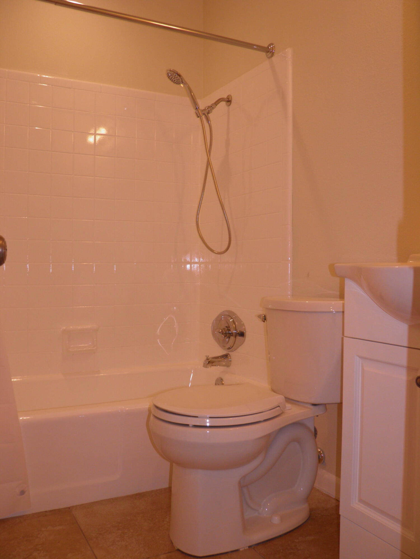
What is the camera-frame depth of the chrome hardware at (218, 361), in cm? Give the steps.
Edges: (203, 361), (231, 359)
True size parallel to the image plane ~ 14.1 cm
Apparent size = sqrt((231 - 203)**2 + (361 - 359)**2) = 28 px
Focal length ~ 490 px
Distance from the camera = focal length * true size / apparent size = 490 * 14.1 / 28 = 246.8 cm
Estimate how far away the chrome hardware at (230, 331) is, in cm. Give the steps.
Edges: (228, 310), (228, 352)
True size parallel to the image plane ~ 21.3 cm
Apparent size = 352 - 310 = 42 px
Distance from the camera = focal length * true size / apparent size = 490 * 21.3 / 42 = 248.5 cm
